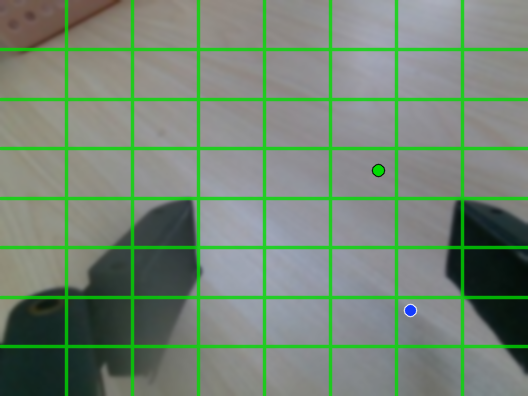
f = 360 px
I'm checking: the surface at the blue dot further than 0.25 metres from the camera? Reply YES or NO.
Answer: NO
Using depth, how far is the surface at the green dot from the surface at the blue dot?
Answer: around 0.070 metres
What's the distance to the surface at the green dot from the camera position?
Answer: around 0.174 metres
